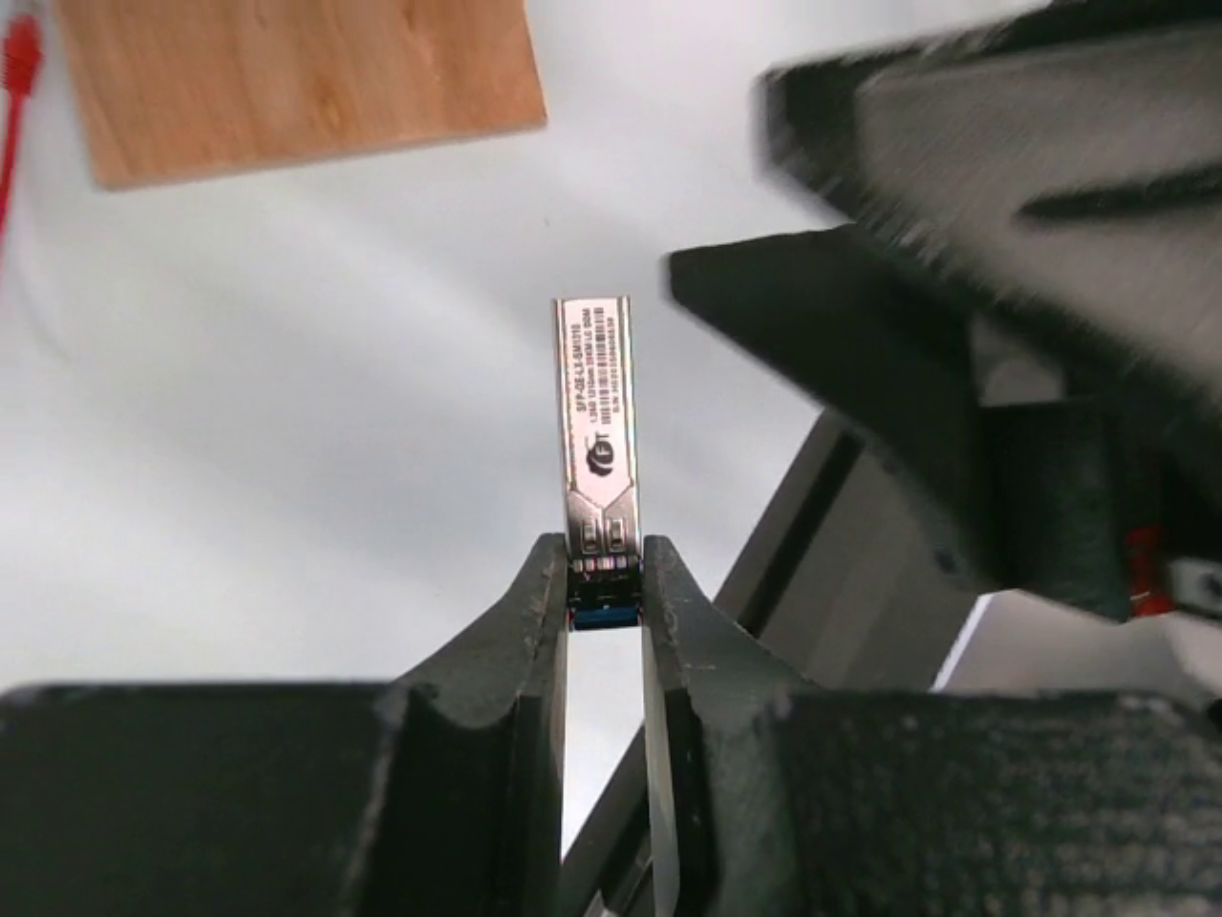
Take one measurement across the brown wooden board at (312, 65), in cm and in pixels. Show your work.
Actual size ≈ 21.7 cm
Opposite edges: (76, 95), (529, 38)
Apparent size = √((529 - 76)² + (95 - 38)²) = 457 px
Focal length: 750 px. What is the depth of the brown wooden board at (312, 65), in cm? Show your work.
Depth = focal length × actual size / apparent size = 750 × 21.7 / 457 = 35.6 cm
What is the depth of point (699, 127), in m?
0.416
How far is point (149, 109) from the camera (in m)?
0.353
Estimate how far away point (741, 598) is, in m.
0.436
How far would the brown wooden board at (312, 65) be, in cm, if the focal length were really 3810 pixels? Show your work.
Depth = focal length × actual size / apparent size = 3810 × 21.7 / 457 = 180.9 cm
